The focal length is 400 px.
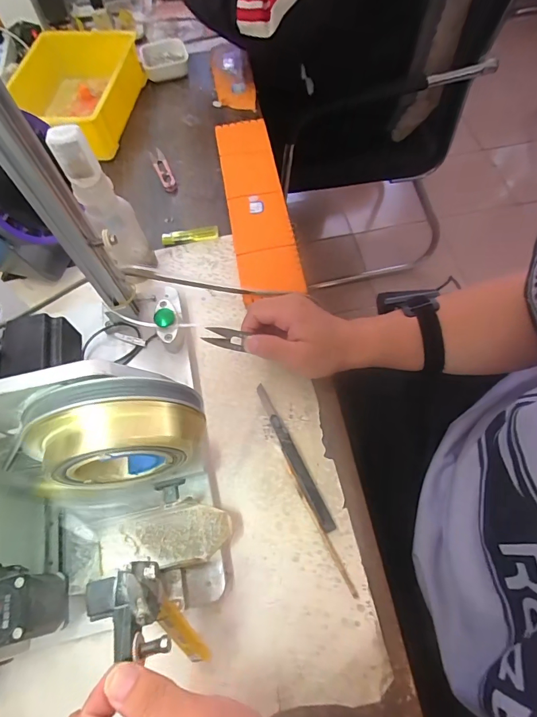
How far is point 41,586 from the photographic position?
0.30m

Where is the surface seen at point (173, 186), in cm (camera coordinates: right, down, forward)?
(-14.3, -25.8, 60.8)

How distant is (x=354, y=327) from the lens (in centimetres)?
42.9

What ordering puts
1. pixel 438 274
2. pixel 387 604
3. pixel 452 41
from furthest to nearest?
pixel 438 274, pixel 452 41, pixel 387 604

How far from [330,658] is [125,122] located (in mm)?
765

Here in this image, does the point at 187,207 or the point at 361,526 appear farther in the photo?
the point at 187,207

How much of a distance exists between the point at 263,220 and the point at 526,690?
1.775ft

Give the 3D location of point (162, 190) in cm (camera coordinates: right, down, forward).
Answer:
(-16.0, -25.3, 61.1)

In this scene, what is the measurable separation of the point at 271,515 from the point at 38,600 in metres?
0.20

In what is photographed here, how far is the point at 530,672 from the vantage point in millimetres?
298

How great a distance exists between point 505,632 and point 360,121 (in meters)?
0.93

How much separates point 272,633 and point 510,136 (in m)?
1.77

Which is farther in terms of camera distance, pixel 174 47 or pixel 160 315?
pixel 174 47

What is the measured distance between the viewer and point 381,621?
35.7cm

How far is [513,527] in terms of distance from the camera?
1.123ft

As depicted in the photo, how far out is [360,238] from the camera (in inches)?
53.43

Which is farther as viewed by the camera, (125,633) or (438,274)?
(438,274)

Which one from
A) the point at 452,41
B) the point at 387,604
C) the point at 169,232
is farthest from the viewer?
the point at 452,41

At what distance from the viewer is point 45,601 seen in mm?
302

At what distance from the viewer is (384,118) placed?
2.989ft

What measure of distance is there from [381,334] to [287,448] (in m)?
0.16

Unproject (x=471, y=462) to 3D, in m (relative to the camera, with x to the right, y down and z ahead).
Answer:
(0.207, 0.106, 0.414)

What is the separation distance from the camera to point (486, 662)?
346mm
